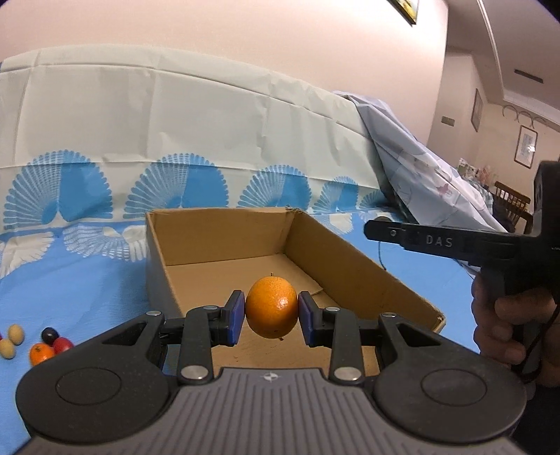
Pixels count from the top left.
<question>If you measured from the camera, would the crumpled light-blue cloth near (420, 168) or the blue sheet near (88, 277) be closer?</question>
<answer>The blue sheet</answer>
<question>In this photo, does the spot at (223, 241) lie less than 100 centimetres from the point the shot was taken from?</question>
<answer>Yes</answer>
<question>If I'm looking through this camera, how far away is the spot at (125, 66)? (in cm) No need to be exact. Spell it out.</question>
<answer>Forty-two centimetres</answer>
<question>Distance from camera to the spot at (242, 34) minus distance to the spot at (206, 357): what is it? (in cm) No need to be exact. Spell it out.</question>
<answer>Fifty-nine centimetres</answer>
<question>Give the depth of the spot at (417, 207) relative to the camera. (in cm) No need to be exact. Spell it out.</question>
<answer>One hundred centimetres</answer>
